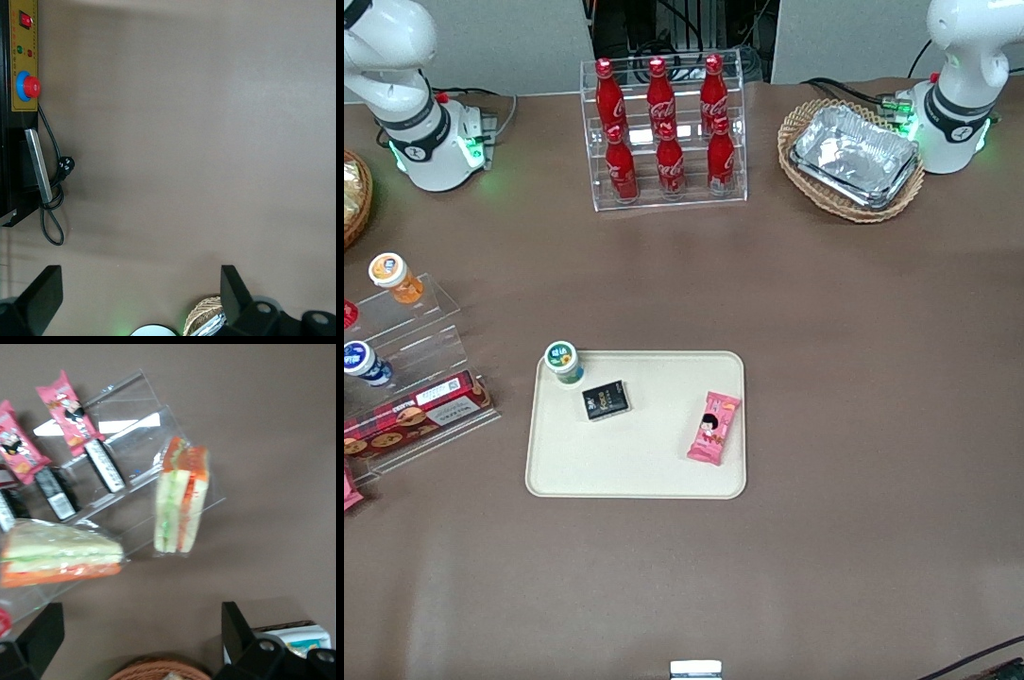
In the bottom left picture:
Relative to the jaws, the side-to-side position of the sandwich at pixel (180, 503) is 1.1 in to the right.
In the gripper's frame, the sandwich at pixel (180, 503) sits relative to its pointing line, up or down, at 1.8 in up.
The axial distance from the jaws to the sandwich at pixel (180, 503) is 5.1 in.
